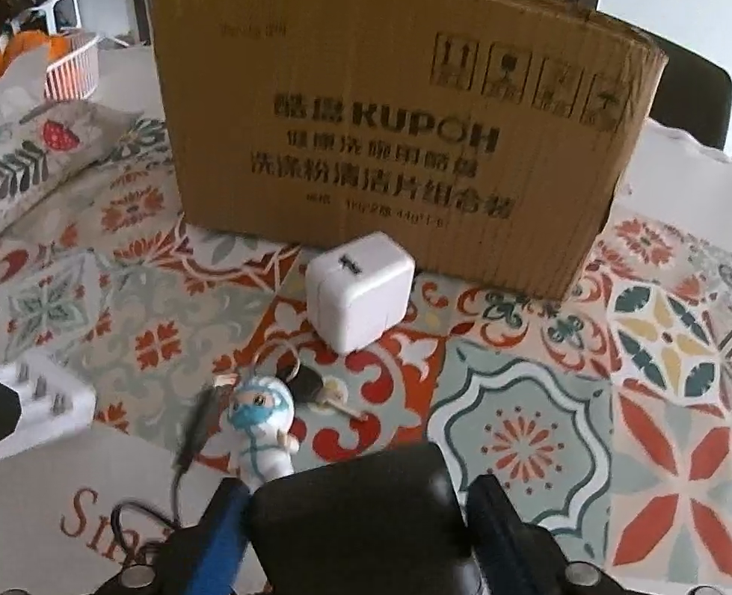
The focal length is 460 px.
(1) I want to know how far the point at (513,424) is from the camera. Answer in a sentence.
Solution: From the look of it, the point at (513,424) is 0.196 m from the camera.
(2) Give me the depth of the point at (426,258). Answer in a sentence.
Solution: The distance between the lens and the point at (426,258) is 0.248 m.
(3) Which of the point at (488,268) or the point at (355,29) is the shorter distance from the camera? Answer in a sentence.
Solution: Comparing the point at (488,268) with the point at (355,29), the nearer to the camera is the point at (355,29).
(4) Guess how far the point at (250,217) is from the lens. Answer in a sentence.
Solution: The camera is separated from the point at (250,217) by 0.258 m.
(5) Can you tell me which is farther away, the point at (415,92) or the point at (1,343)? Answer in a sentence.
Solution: Of the point at (415,92) and the point at (1,343), the more remote from the camera is the point at (1,343).
